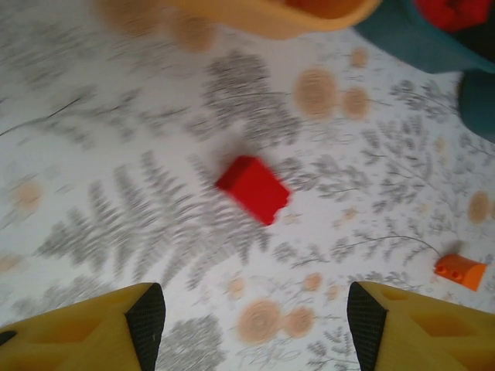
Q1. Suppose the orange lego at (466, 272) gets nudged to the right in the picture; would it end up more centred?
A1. No.

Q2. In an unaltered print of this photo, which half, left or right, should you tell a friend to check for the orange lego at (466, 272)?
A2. Right.

